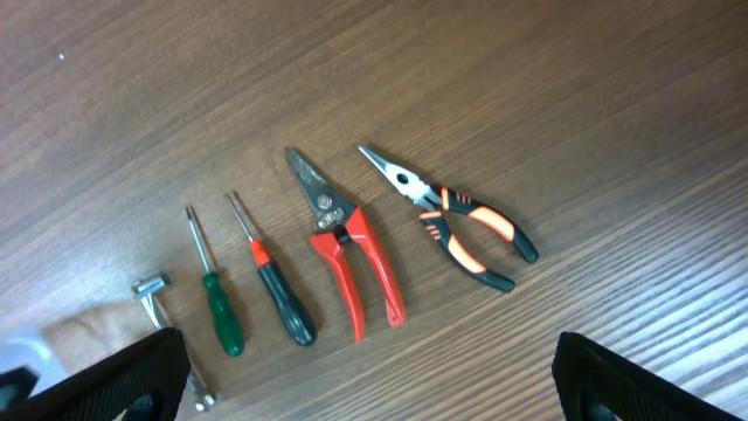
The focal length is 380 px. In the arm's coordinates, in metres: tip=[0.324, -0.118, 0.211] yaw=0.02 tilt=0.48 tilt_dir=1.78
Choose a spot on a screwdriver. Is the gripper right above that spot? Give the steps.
Screwdriver: at (297, 319)
Where the gripper would land: (398, 261)
Gap right in the picture ≈ -0.081 m
Gap up in the picture ≈ -0.046 m
Picture right, in the arm's axes = (cos(yaw), sin(yaw)) = (cos(0.02), sin(0.02)) = (1.000, 0.020)
Picture up, in the arm's axes = (-sin(yaw), cos(yaw)) = (-0.020, 1.000)
Move = gap right × picture right + gap up × picture up = -0.081 × (1.000, 0.020) + (-0.046) × (-0.020, 1.000) = (-0.080, -0.048) m
Goal = tip + move = (0.324, -0.118) + (-0.080, -0.048) = (0.244, -0.166) m
Distance to move = √((-0.080)² + (-0.048)²) = 0.093 m
Lined up (within 0.02 m)? 0.093 ≥ 0.02, so no
